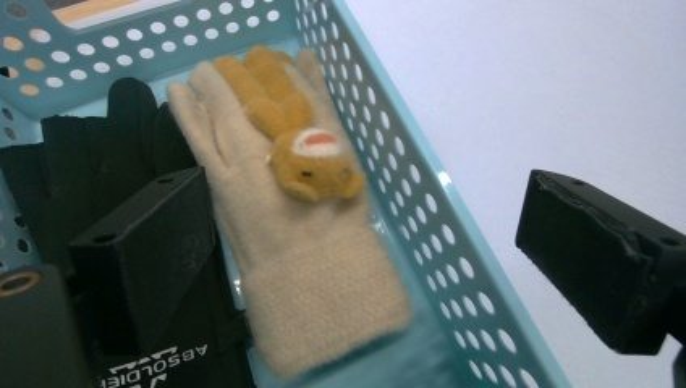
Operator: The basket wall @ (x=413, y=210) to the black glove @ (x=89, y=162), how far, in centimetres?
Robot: Approximately 16.9 centimetres
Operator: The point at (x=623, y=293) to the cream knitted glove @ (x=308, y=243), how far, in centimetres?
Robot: Approximately 12.2 centimetres
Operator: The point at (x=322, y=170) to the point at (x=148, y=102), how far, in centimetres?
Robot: Approximately 12.9 centimetres
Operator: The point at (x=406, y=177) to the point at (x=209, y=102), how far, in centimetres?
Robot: Approximately 12.2 centimetres
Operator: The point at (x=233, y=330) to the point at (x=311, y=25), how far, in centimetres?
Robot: Approximately 18.5 centimetres
